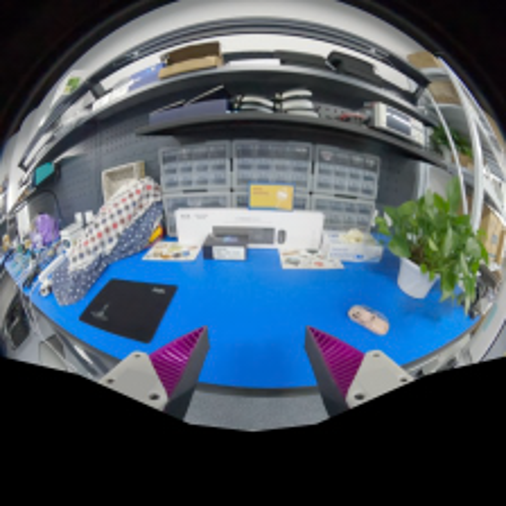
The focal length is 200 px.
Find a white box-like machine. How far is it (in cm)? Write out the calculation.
Position in the image: (265, 229)
Endpoints: (176, 226), (321, 230)
Size in pixels = sqrt((321 - 176)**2 + (230 - 226)**2) = 145 px
Physical size ~ 53.4 cm
Distance = focal length * physical size / size in pixels = 200 * 53.4 / 145 = 73.7 cm
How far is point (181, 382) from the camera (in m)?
0.080
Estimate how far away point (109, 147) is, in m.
0.745
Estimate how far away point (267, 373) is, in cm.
29.6
